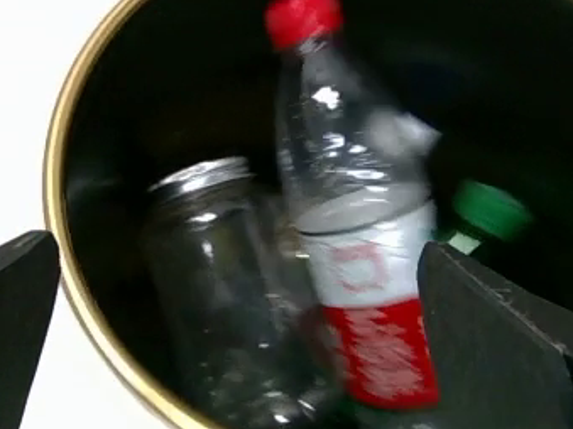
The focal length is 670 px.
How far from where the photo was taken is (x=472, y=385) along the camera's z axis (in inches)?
4.46

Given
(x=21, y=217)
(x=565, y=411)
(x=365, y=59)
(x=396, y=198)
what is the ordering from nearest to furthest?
(x=565, y=411)
(x=396, y=198)
(x=365, y=59)
(x=21, y=217)

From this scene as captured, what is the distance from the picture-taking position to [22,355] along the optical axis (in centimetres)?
13.0

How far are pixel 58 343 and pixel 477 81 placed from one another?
0.322 m

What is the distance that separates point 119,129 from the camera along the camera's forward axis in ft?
0.896

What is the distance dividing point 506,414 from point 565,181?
0.229 metres

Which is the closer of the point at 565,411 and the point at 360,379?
the point at 565,411

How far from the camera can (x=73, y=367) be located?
17.66 inches

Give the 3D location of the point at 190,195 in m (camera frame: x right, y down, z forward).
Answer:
(-0.044, -0.009, 0.302)

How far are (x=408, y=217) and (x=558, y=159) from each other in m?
0.075

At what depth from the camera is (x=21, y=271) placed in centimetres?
12.8

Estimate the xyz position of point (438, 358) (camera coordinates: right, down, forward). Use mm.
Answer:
(30, 29, 135)

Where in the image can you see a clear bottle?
(220,293)

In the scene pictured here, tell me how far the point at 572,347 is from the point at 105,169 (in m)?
0.215

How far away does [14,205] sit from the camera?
500 millimetres

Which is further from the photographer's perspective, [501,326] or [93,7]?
[93,7]

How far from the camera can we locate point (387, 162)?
11.84 inches

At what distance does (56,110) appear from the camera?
0.752ft

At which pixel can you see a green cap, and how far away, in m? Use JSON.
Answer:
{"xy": [494, 210], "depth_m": 0.343}
